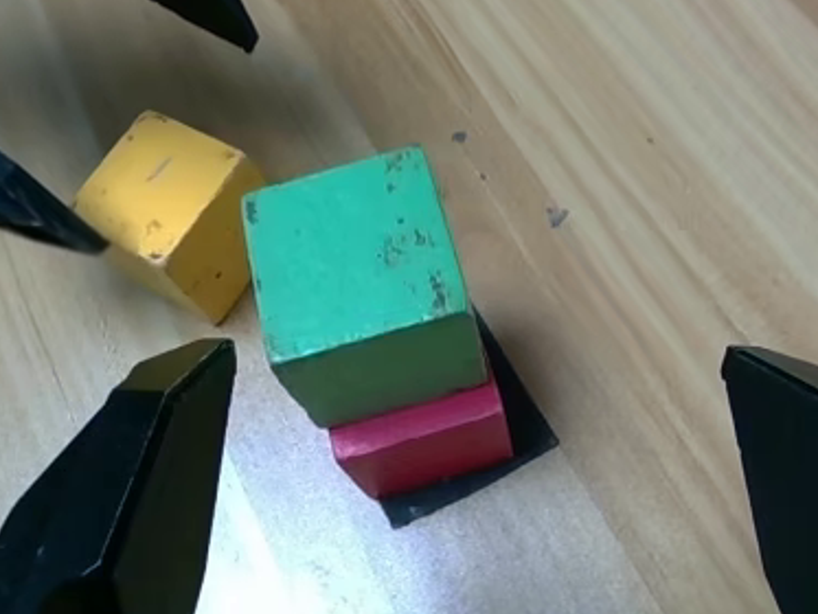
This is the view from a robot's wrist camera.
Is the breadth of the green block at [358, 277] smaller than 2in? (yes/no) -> Yes.
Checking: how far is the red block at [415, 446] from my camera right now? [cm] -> 20.0
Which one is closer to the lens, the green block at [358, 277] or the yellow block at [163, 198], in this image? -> green block
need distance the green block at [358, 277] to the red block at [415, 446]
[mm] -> 50
